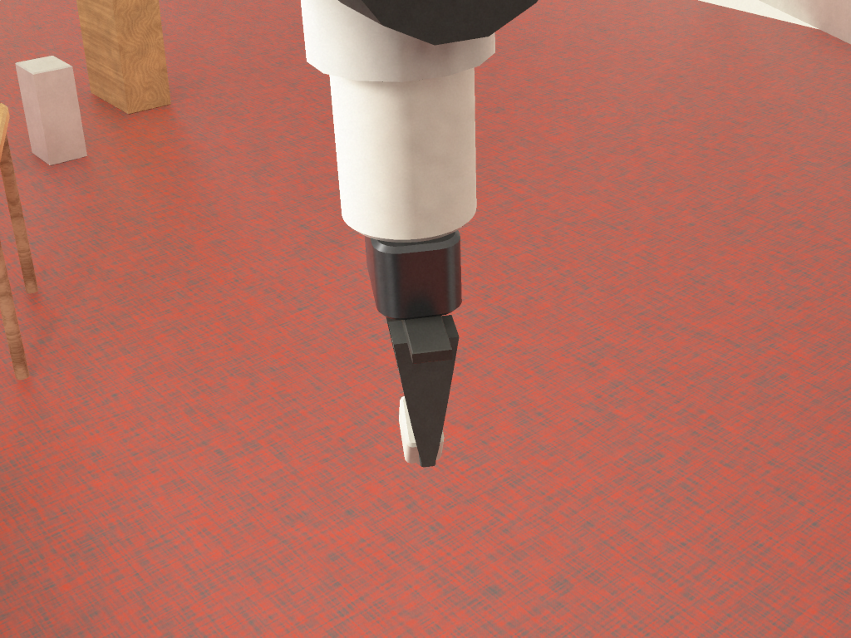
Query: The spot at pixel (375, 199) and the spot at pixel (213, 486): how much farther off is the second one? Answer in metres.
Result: 1.47m.
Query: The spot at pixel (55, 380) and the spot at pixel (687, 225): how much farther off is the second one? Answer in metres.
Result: 0.65m.
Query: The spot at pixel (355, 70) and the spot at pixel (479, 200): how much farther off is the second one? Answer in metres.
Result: 2.60m.
